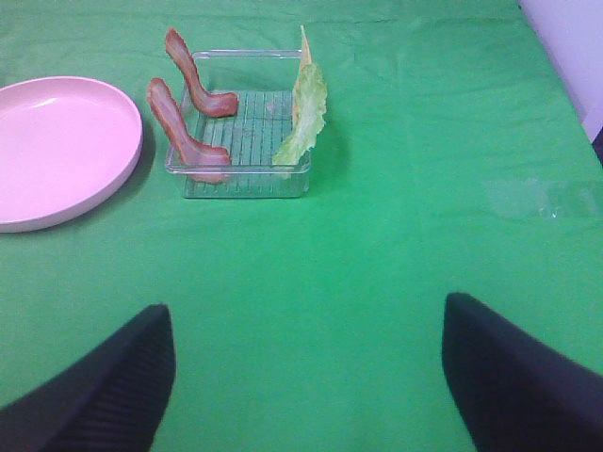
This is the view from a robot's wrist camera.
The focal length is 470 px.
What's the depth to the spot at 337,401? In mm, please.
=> That's 336 mm.
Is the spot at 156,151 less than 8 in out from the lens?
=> No
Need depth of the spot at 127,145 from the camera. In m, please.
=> 0.489 m.
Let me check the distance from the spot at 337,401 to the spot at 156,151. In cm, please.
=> Best guess: 31.1 cm.
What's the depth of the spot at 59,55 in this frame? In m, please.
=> About 0.610 m from the camera.
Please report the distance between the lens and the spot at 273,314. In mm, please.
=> I'd estimate 378 mm.
